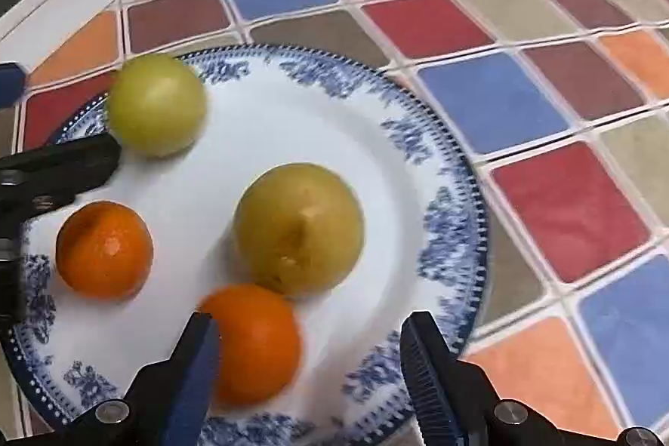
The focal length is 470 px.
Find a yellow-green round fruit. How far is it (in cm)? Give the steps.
Position in the image: (297, 226)
Edge pixels: (284, 164), (313, 293)
Size in pixels = sqrt((313 - 284)^2 + (293 - 164)^2) = 132 px
Real size: about 4.4 cm
Depth = focal length * real size / size in pixels = 470 * 4.4 / 132 = 15.7 cm
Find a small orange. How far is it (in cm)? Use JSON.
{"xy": [104, 243], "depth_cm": 16.0}
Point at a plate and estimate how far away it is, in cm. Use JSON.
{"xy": [280, 106], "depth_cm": 23.3}
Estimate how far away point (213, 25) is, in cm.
28.9
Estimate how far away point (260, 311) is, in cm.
14.2
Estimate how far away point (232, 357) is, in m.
0.14
